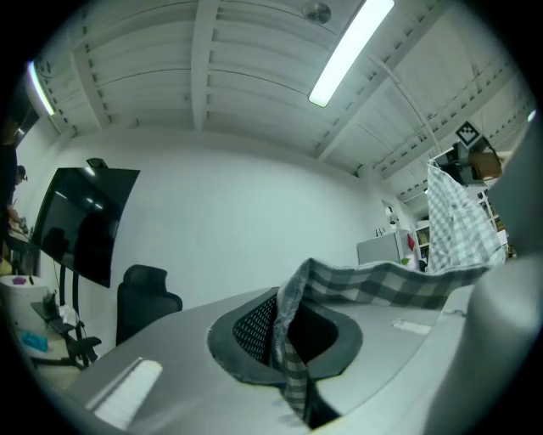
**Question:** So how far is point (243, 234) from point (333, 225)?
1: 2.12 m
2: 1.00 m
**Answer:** 2: 1.00 m

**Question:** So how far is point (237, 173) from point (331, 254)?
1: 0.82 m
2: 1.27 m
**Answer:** 2: 1.27 m

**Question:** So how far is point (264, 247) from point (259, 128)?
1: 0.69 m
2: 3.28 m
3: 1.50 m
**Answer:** 3: 1.50 m

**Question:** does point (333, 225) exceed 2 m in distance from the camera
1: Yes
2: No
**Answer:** 2: No

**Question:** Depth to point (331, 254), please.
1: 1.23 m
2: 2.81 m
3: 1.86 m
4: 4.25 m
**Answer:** 1: 1.23 m

